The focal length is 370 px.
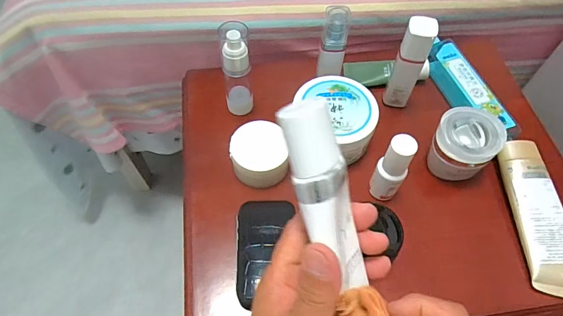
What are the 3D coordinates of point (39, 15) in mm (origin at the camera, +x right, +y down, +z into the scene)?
(-323, -190, 495)

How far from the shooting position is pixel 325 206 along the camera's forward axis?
0.220m

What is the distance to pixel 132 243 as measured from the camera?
89.6 centimetres

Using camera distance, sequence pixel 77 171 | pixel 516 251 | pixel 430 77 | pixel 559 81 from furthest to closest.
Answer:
pixel 77 171 → pixel 559 81 → pixel 430 77 → pixel 516 251

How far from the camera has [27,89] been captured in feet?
1.914

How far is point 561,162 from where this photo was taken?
433 millimetres

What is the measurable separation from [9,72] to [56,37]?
0.348 feet

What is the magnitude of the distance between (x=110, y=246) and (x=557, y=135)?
0.981 m

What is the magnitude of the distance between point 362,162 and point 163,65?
0.346 m

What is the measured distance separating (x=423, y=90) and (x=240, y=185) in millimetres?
282

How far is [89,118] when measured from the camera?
602 millimetres

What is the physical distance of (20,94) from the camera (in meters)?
0.590

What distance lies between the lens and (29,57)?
1.723ft

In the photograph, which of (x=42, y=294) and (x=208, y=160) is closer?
(x=208, y=160)

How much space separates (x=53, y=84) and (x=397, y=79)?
508 millimetres

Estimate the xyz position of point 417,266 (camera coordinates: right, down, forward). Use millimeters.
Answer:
(140, 111, 382)

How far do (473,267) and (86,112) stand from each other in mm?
574

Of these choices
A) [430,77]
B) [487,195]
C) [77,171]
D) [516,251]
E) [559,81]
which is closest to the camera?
[516,251]

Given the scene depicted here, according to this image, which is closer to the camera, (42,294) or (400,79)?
(400,79)

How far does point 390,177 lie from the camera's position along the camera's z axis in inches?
14.98

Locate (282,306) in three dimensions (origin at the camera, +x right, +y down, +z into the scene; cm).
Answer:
(0.1, 9.0, 22.5)

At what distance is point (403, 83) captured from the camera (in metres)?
0.456

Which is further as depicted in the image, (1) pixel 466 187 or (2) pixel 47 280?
(2) pixel 47 280
